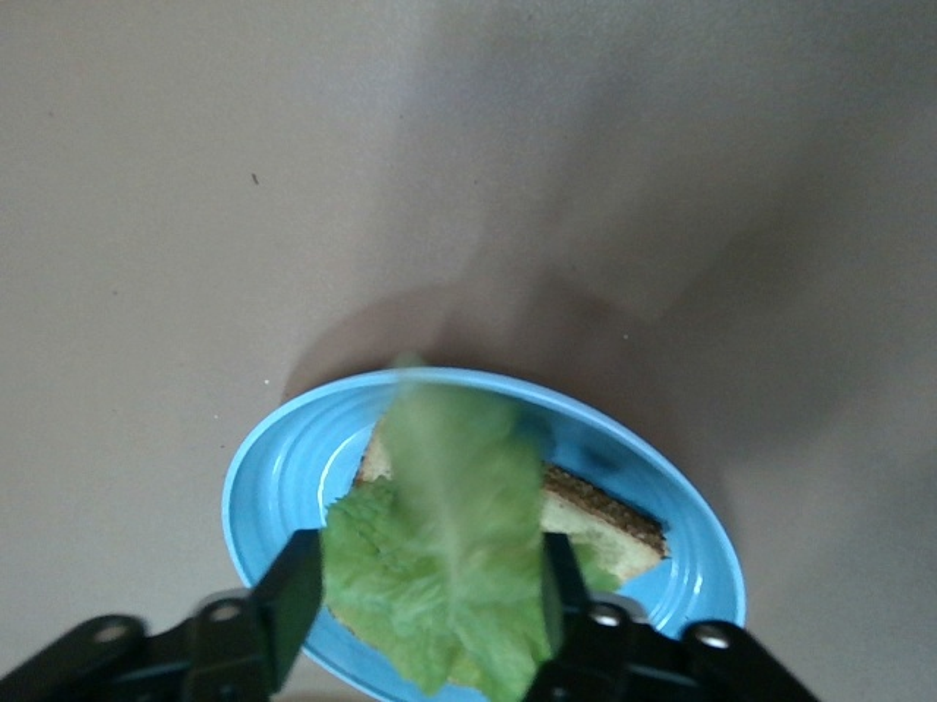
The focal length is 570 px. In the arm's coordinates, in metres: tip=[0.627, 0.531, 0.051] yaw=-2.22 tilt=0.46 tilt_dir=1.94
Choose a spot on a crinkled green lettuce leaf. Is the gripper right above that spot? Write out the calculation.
Crinkled green lettuce leaf: pixel (454, 556)
Spot straight below the gripper: (458, 497)
Gap right in the image ≈ -0.001 m
Gap up in the image ≈ -0.026 m
Image right, in the arm's axes = (cos(yaw), sin(yaw)) = (cos(-2.22), sin(-2.22)) = (-0.605, -0.797)
Image up, in the arm's axes = (-sin(yaw), cos(yaw)) = (0.797, -0.605)
Move = gap right × image right + gap up × image up = -0.001 × (-0.605, -0.797) + (-0.026) × (0.797, -0.605) = (-0.020, 0.017) m
New position = tip + move = (0.627, 0.531) + (-0.020, 0.017) = (0.607, 0.548) m
Length of the move = √((-0.020)² + 0.017²) = 0.026 m
Lined up (within 0.02 m)? 0.026 ≥ 0.02, so no
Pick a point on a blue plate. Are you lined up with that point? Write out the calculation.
Blue plate: pixel (278, 484)
Spot straight below the gripper: (458, 497)
Gap right in the image ≈ -0.076 m
Gap up in the image ≈ -0.020 m (measured in the arm's xy plane; from this camera angle, the point appears above the landing spot)
Image right, in the arm's axes = (cos(yaw), sin(yaw)) = (cos(-2.22), sin(-2.22)) = (-0.605, -0.797)
Image up, in the arm's axes = (-sin(yaw), cos(yaw)) = (0.797, -0.605)
Move = gap right × image right + gap up × image up = -0.076 × (-0.605, -0.797) + (-0.020) × (0.797, -0.605) = (0.030, 0.073) m
New position = tip + move = (0.627, 0.531) + (0.030, 0.073) = (0.657, 0.604) m
Length of the move = √(0.030² + 0.073²) = 0.079 m
Lined up (within 0.02 m)? 0.079 ≥ 0.02, so no
